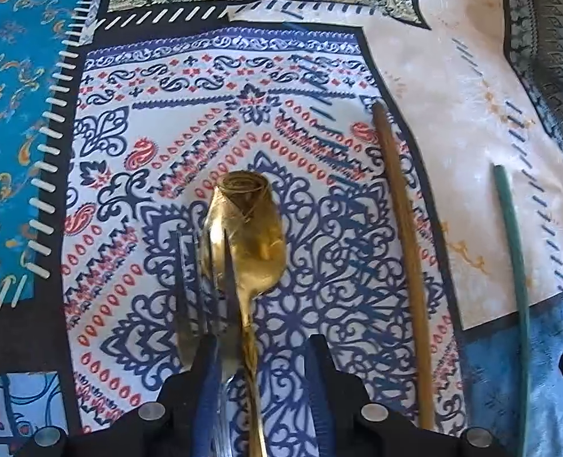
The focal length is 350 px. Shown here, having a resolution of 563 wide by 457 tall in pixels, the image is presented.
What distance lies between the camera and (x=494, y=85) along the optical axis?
0.736 ft

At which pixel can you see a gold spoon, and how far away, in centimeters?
[249, 256], 12.5 centimeters

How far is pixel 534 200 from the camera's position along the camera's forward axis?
0.19 m

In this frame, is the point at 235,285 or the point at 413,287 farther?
the point at 413,287

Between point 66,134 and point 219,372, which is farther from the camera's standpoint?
point 66,134

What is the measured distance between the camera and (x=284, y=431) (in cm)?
11.8

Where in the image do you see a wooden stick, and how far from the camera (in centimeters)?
(412,267), 15.1 centimeters

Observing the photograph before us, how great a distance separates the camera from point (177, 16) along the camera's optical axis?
18.3cm

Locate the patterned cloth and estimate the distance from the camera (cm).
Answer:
(126, 130), 14.8 cm

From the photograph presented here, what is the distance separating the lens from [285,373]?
12.6 centimetres

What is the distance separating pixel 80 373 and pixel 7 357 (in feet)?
0.12

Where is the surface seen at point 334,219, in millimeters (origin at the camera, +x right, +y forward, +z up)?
(23, 151, 4)

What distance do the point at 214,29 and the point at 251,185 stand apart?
0.383 ft

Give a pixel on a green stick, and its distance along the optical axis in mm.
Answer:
(521, 301), 156 mm

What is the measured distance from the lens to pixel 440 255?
0.16m

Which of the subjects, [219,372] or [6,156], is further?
[6,156]

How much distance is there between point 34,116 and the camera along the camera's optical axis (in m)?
0.14

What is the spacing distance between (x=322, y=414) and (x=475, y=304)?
0.363 ft

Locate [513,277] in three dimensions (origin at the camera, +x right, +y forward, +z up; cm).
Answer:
(12.9, 16.3, -2.4)

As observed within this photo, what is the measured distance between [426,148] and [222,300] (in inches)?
5.17

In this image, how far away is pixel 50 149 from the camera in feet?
0.45
